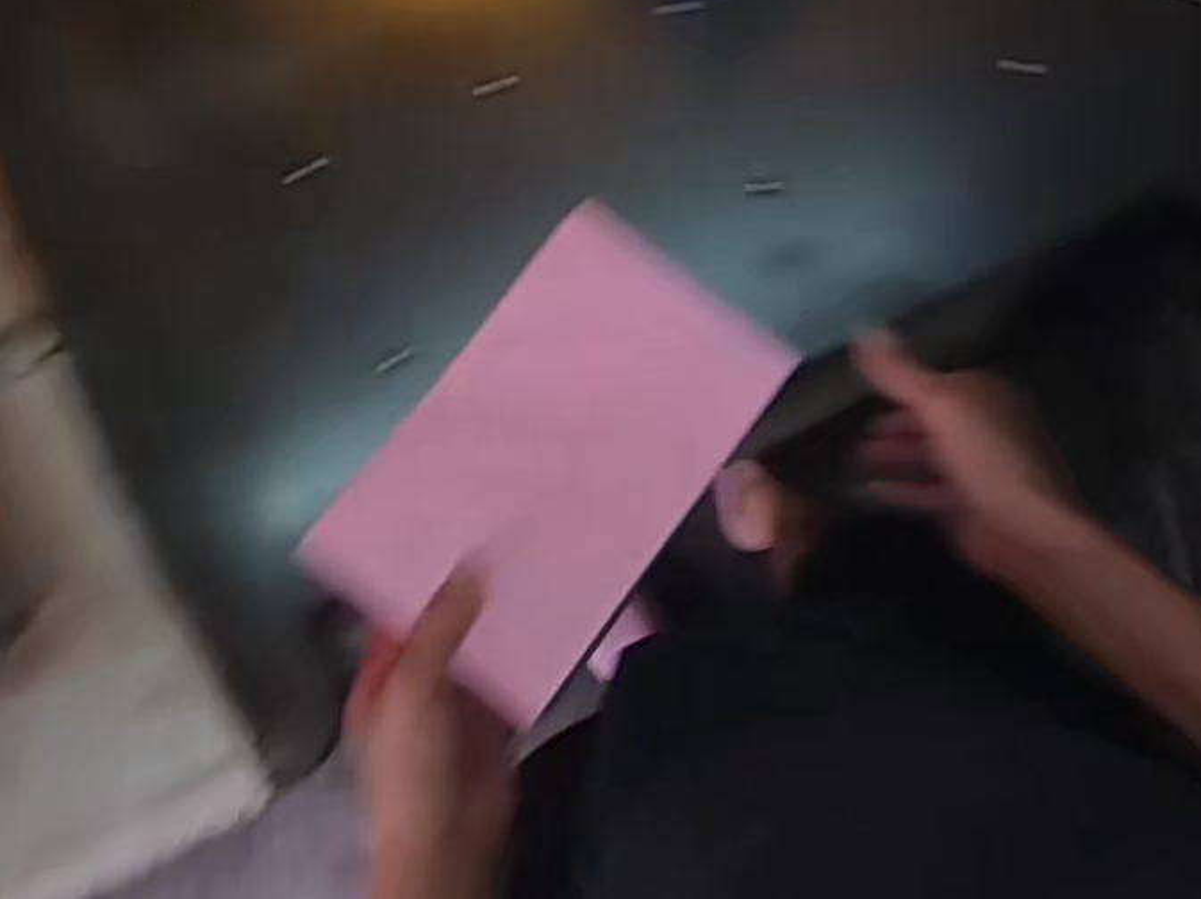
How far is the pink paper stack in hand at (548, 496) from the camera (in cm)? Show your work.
Edge pixels: (679, 265), (391, 633)
Real span ≈ 22.6 cm
Span in pixels = √((679 − 391)² + (633 − 265)²) = 467 px
Focal length ≈ 1050 px
Distance = focal length × real span / span in pixels = 1050 × 22.6 / 467 = 50.8 cm
